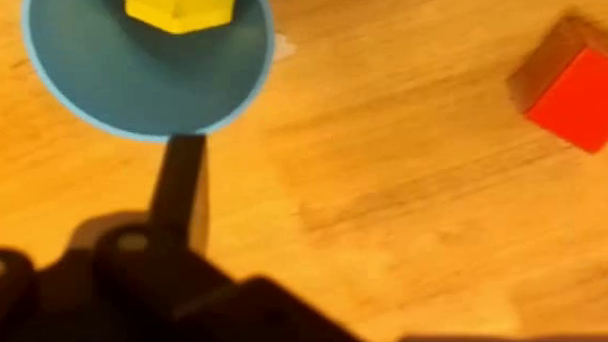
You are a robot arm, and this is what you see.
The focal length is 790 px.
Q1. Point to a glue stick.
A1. There isn't a glue stick in this view.

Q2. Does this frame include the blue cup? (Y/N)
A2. Y.

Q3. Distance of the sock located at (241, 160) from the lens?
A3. I can't tell, because I don't see any sock.

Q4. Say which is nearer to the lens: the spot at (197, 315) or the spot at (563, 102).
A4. Looks like the spot at (197, 315).

